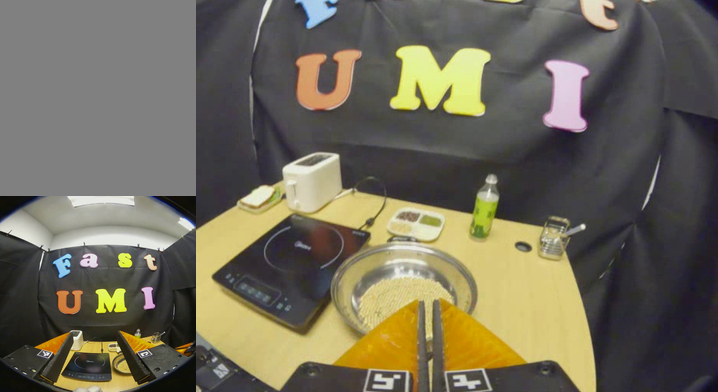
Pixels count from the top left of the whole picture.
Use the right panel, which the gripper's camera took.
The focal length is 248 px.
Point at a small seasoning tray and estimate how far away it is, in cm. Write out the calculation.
Location: (415, 224)
Opposite edges: (391, 219), (442, 230)
Span in the image = sqrt((442 - 391)**2 + (230 - 219)**2) = 52 px
Real span ~ 16.1 cm
Distance = focal length * real span / span in the image = 248 * 16.1 / 52 = 76.8 cm
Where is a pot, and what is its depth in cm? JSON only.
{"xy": [404, 283], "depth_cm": 52.9}
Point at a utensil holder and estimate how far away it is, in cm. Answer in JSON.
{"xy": [553, 237], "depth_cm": 64.2}
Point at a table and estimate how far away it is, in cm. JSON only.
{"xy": [539, 300], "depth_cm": 49.6}
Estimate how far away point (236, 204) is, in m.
0.912
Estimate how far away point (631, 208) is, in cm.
78.8
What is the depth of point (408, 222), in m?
0.760
